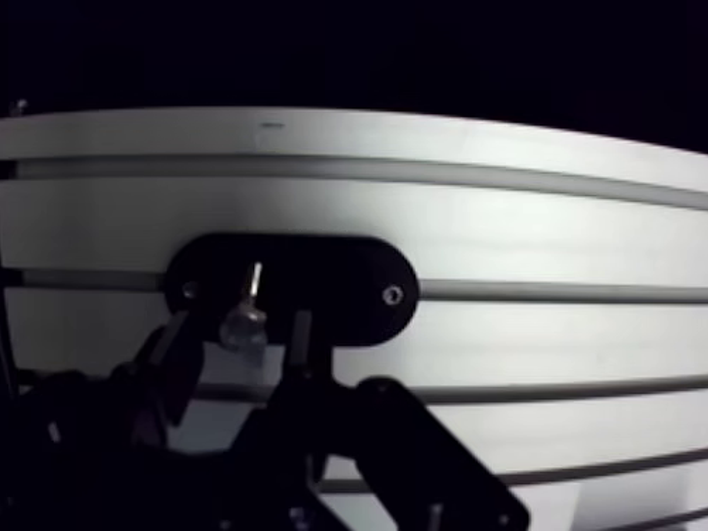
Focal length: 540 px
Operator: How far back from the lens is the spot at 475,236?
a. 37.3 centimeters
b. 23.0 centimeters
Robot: b
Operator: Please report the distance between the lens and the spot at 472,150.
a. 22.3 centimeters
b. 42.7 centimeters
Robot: a
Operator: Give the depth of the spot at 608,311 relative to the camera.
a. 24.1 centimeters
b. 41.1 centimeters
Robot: a
